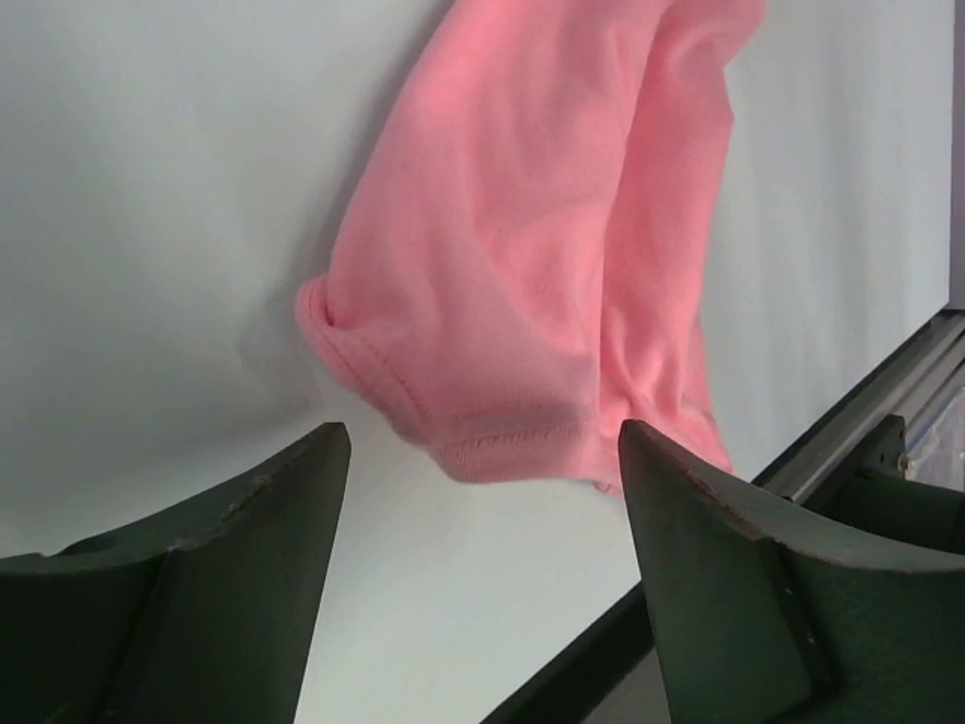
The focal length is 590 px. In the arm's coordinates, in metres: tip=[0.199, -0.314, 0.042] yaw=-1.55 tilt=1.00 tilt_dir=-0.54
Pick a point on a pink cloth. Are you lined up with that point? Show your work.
Pink cloth: pixel (507, 297)
Where the gripper would land if it went straight down: (480, 436)
Gap right in the image ≈ 0.012 m
Gap up in the image ≈ 0.035 m
Image right, in the arm's axes = (cos(yaw), sin(yaw)) = (cos(-1.55), sin(-1.55)) = (0.021, -1.000)
Image up, in the arm's axes = (-sin(yaw), cos(yaw)) = (1.000, 0.021)
Move = gap right * image right + gap up * image up = 0.012 * (0.021, -1.000) + 0.035 * (1.000, 0.021) = (0.035, -0.011) m
Goal = tip + move = (0.199, -0.314) + (0.035, -0.011) = (0.234, -0.325) m
Length of the move = sqrt(0.035^2 + (-0.011)^2) = 0.037 m
Lined up (within 0.02 m)? 0.037 >= 0.02, so no
